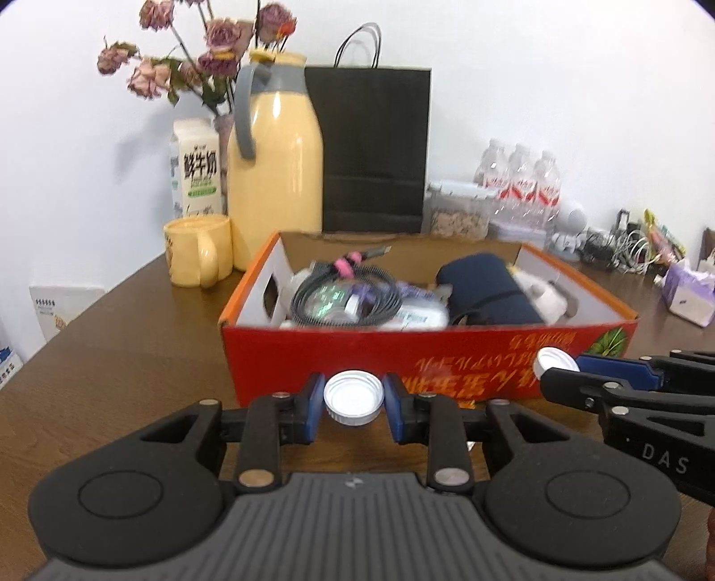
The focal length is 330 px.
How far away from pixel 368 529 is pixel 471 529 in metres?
0.018

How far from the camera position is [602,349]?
0.698ft

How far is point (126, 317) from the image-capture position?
1.054 feet

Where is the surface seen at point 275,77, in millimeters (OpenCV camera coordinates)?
(-105, -292, 361)

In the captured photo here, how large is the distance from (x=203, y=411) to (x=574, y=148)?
2.726 ft

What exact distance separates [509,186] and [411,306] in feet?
1.559

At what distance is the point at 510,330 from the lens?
0.194 metres

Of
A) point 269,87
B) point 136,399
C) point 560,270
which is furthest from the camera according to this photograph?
point 269,87

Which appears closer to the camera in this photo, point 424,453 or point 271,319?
point 424,453

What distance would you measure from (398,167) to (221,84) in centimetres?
34.4

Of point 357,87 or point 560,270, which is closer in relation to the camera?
point 560,270

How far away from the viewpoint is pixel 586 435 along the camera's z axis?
0.625ft

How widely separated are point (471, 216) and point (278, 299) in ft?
1.229

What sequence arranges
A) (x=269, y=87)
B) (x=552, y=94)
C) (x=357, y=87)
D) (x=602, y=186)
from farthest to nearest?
(x=602, y=186), (x=552, y=94), (x=357, y=87), (x=269, y=87)

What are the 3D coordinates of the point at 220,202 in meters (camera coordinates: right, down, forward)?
(-0.228, -0.163, 0.518)

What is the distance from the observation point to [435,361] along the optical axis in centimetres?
20.0

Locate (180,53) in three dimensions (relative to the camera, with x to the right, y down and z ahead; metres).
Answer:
(-0.377, -0.528, 0.500)

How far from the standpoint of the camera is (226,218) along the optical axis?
17.21 inches

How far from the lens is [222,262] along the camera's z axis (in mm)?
421

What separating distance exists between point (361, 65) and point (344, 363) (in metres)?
0.604

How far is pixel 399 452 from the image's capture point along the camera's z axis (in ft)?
0.623

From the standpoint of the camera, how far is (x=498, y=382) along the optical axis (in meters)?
0.215

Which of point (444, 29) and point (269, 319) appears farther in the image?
point (444, 29)
